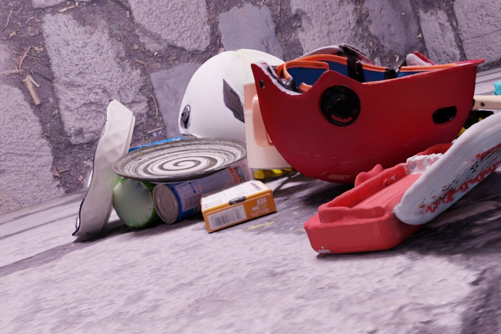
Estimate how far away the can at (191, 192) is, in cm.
78.0
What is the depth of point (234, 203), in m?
0.660
